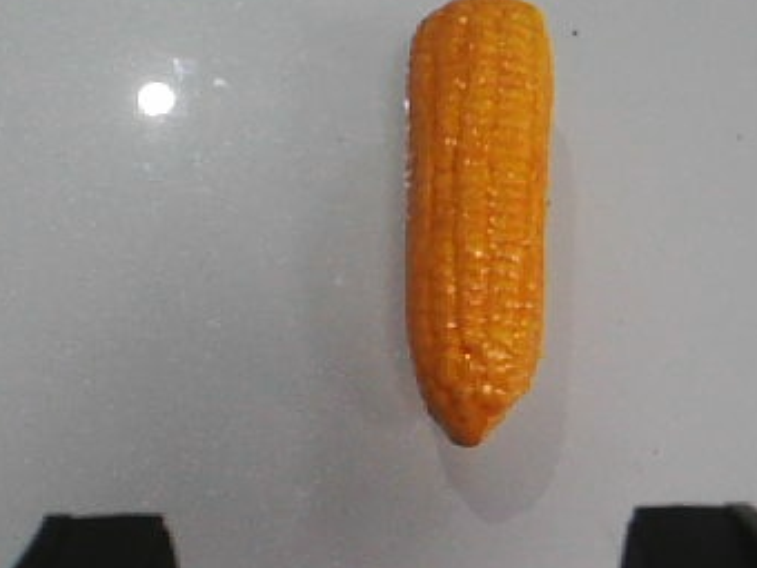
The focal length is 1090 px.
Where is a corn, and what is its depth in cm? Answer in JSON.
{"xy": [482, 67], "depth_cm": 31.1}
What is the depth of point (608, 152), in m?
0.352
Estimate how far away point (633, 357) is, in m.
0.328
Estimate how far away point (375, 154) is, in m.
0.353
